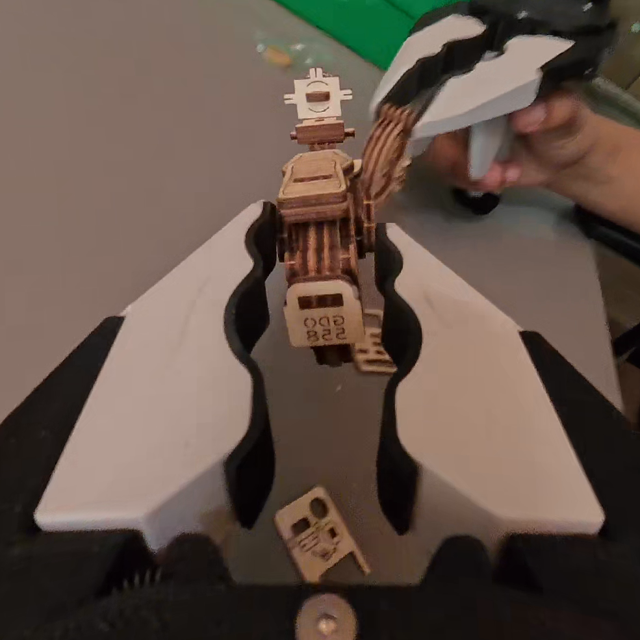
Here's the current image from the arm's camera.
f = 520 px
Q: How far away does the spot at pixel (496,218) sit from the point where this was shot, in m? Tell me briefly.
A: 0.367 metres or so.
Q: Which of the spot at pixel (288,273) or the spot at pixel (401,564) is the shorter distance from the camera? Answer in a sentence.
A: That's the spot at pixel (288,273).
Q: Which one is less deep in the scene, the spot at pixel (627,88) or the spot at pixel (184,109)? Answer in a sentence.
A: That would be the spot at pixel (184,109).
Q: Relative to the camera, is the spot at pixel (150,502) nearer than the spot at pixel (11,106)?
A: yes
Q: How far would I have to move to get from the spot at pixel (496,218) to the spot at pixel (11,106) in a straight line, in m? Tell me briefly.
A: Roughly 0.300 metres.
